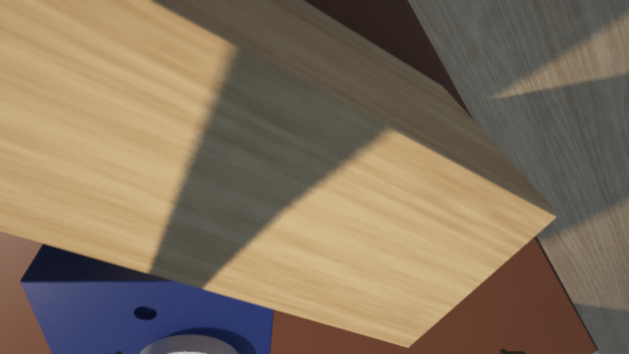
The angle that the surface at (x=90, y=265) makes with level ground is 90 deg.
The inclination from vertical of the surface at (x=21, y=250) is 90 deg.
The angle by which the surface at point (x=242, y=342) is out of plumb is 90 deg.
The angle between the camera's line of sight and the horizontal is 54 deg.
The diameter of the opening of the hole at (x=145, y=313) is 9 mm.
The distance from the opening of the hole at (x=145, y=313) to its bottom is 4 mm.
